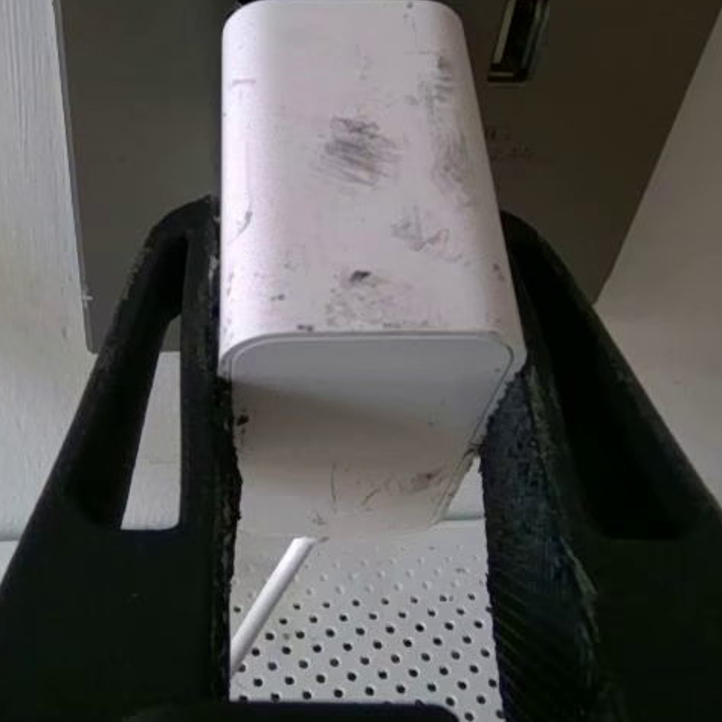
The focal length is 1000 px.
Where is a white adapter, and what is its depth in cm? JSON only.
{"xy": [368, 330], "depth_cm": 9.5}
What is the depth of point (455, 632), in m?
0.207
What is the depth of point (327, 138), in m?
0.107
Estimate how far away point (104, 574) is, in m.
0.078
